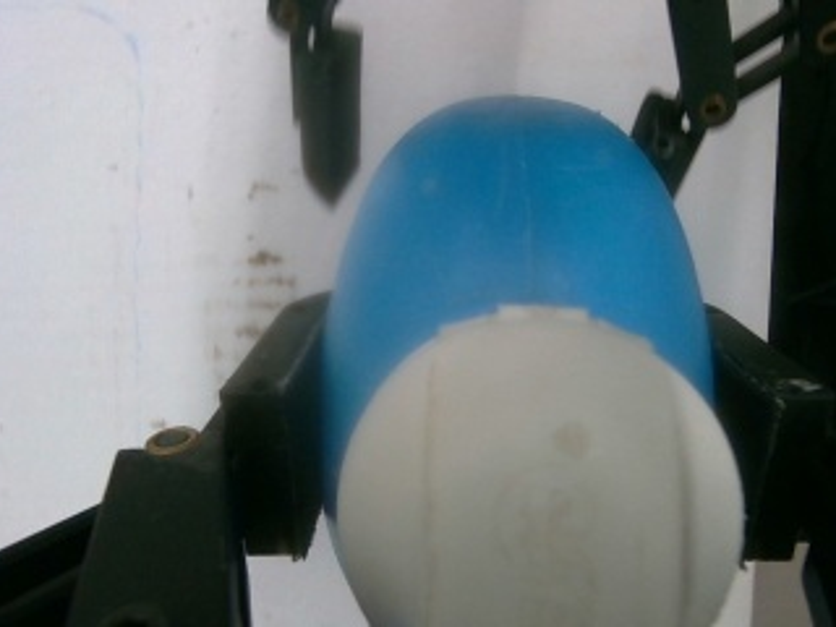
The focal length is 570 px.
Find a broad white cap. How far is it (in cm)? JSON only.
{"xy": [539, 489], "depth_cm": 5.7}
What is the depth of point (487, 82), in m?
0.262
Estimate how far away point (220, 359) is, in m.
0.268
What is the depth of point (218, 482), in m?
0.065
